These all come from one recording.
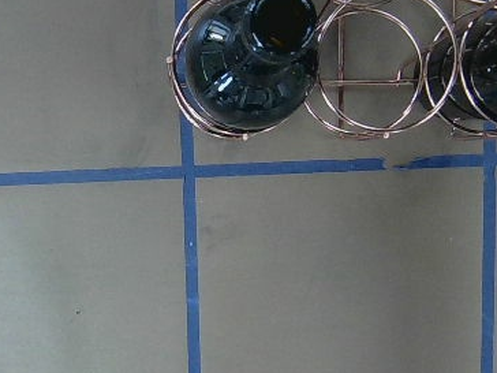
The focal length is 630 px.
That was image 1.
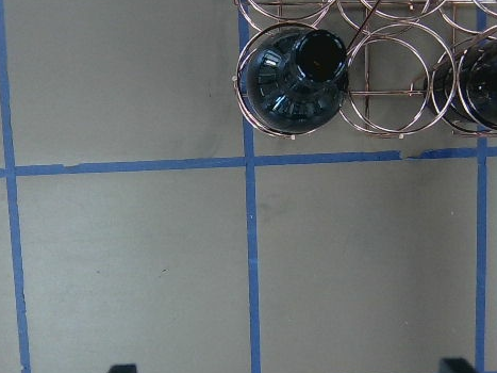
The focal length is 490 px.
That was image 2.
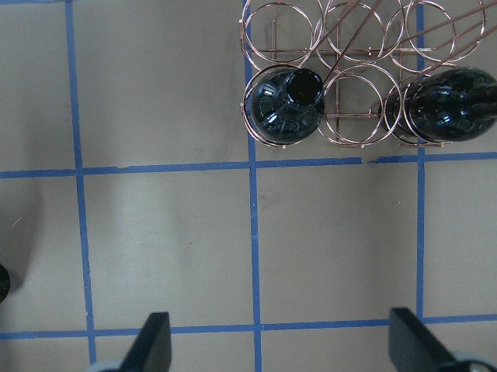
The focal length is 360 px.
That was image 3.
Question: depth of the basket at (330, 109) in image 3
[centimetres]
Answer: 49.7 centimeters

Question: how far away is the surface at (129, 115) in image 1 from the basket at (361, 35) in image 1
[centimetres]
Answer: 19.0 centimeters

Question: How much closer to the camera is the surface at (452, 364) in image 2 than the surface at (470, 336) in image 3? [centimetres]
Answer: 38.8 centimeters

